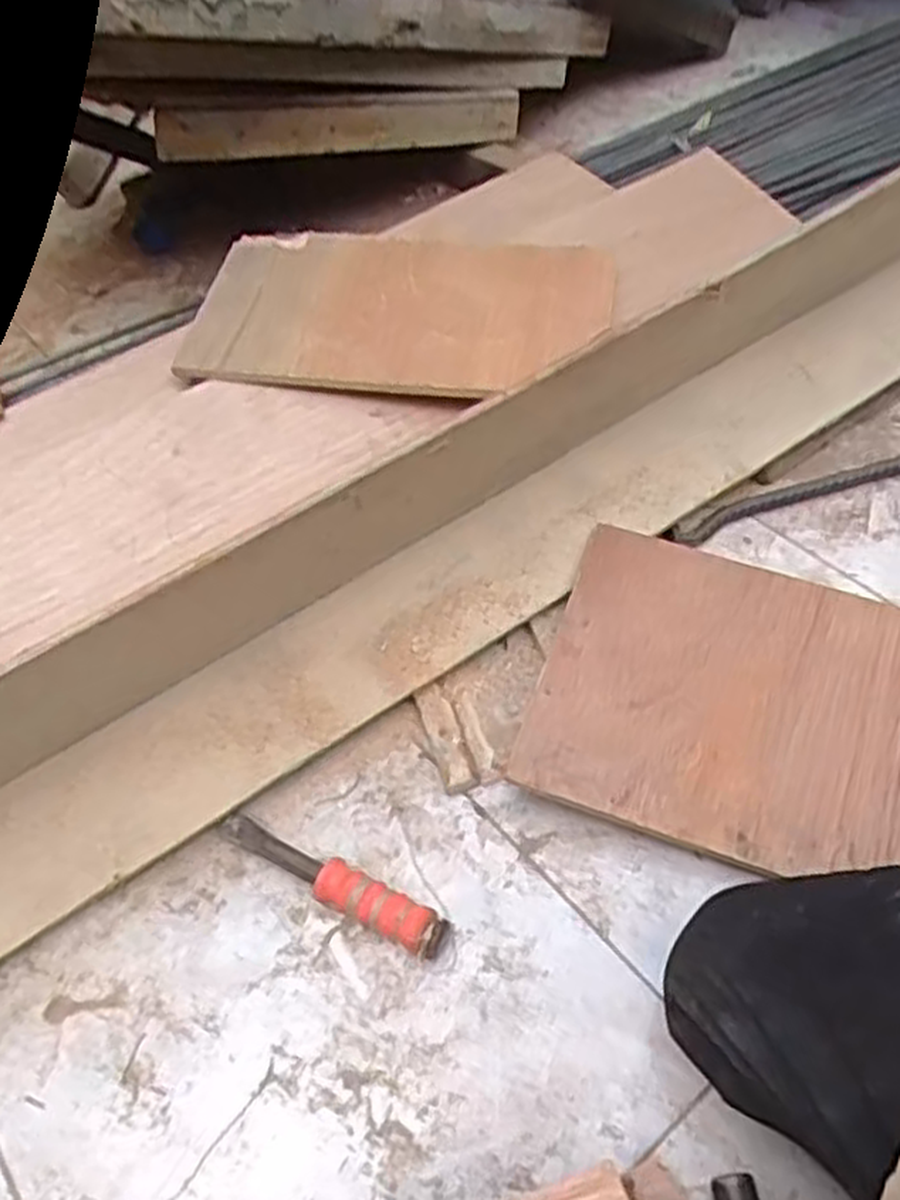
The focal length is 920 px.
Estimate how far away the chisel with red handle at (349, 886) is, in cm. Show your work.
Edges: (224, 822), (444, 944)
True size ≈ 18.9 cm
Apparent size = √((444 − 224)² + (944 − 822)²) = 252 px
Depth = focal length × true size / apparent size = 920 × 18.9 / 252 = 69.0 cm
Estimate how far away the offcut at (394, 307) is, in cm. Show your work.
Edges: (203, 302), (610, 327)
True size ≈ 40.2 cm
Apparent size = √((610 − 203)² + (327 − 302)²) = 408 px
Depth = focal length × true size / apparent size = 920 × 40.2 / 408 = 90.6 cm
